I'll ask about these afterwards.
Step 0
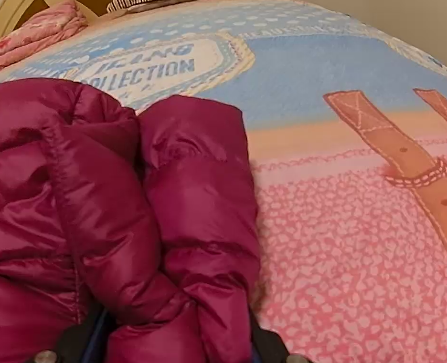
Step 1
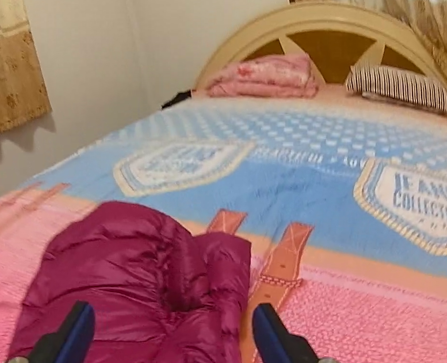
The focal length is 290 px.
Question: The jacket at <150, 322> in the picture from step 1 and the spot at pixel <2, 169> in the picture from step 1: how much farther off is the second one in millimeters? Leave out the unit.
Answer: 1093

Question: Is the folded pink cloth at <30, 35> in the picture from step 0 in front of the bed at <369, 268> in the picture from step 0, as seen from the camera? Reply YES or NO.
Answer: NO.

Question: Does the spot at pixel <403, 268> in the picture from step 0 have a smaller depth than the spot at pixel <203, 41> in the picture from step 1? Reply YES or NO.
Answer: YES.

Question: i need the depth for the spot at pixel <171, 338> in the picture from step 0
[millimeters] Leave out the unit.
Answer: 78

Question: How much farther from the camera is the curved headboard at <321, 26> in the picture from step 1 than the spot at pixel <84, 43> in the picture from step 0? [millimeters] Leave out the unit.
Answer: 776

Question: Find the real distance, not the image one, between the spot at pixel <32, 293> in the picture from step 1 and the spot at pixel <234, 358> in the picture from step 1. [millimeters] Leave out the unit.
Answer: 224

